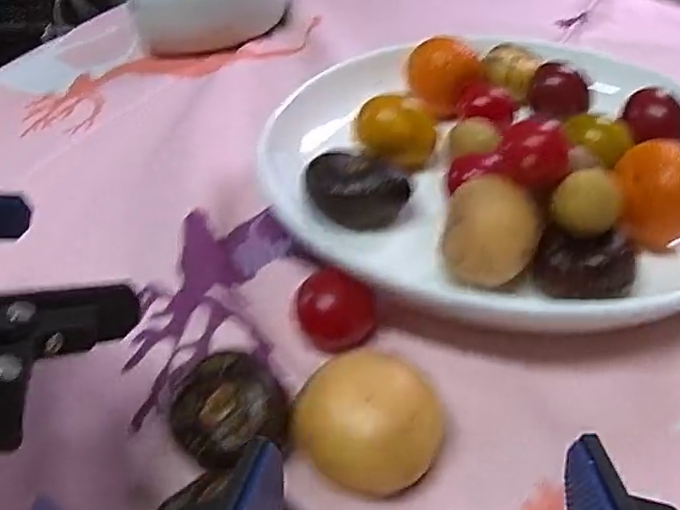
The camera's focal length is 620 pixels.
If the camera rolled a half turn around its lens axis, which side of the image would the red tomato at (x=533, y=147) be on, right or left? Left.
Going by the picture, should the red tomato at (x=533, y=147) be shifted right or left to make it less off-centre? Left.
